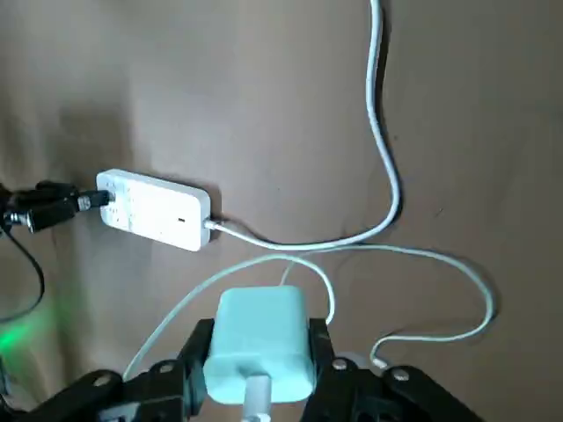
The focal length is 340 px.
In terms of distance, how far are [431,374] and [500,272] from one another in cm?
18.1

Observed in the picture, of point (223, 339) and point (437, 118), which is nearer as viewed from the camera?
point (223, 339)

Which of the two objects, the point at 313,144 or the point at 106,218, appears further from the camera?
the point at 106,218

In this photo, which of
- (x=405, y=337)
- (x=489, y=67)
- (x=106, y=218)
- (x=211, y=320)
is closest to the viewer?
(x=211, y=320)

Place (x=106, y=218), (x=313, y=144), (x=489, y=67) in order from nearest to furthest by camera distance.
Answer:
1. (x=489, y=67)
2. (x=313, y=144)
3. (x=106, y=218)

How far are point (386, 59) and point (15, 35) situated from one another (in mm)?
531

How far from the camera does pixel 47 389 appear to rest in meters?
0.864

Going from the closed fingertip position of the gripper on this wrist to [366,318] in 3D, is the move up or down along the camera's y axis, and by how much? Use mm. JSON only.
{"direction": "down", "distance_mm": 92}

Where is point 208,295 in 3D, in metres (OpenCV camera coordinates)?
(-0.122, 0.136, 0.556)

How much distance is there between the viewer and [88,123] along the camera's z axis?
0.511 meters

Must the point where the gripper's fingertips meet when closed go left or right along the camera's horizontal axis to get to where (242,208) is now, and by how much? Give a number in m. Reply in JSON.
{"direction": "left", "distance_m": 0.047}

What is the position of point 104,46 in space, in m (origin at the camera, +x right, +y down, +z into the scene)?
(-0.240, -0.224, 0.455)

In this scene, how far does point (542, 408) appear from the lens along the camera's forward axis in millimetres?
429

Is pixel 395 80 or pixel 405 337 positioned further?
pixel 405 337

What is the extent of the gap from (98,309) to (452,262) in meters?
0.642

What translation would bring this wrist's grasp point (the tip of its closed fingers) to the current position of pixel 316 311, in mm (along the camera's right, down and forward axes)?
(57, 89, 338)

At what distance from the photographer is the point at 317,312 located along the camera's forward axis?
494 millimetres

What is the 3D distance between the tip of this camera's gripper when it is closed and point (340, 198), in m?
0.285

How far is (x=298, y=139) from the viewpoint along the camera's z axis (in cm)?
41.1

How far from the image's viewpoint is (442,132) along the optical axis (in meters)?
0.357

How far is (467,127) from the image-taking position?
0.348 metres

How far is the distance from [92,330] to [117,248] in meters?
0.240

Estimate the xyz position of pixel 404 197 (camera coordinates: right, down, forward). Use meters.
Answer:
(0.141, -0.018, 0.395)

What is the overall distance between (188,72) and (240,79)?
0.238ft

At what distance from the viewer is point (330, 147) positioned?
402 mm

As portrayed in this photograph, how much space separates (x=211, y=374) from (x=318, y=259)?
343 millimetres

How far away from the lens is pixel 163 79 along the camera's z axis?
44.3 centimetres
